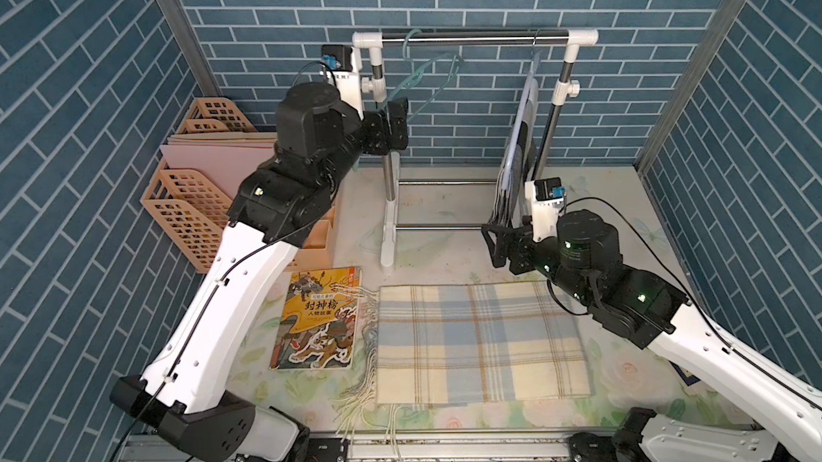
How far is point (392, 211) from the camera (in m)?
1.08
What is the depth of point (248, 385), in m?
0.84
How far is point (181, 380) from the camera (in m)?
0.39
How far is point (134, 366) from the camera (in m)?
0.79
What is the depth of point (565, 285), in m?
0.56
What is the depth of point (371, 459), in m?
0.77
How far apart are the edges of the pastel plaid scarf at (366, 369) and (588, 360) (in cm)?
45.7
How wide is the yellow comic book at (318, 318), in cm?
17.8
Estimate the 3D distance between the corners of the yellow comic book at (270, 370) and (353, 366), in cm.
17.5
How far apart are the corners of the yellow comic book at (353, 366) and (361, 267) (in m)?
0.22
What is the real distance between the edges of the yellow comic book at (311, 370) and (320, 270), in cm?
22.6
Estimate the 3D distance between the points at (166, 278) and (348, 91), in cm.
66.5
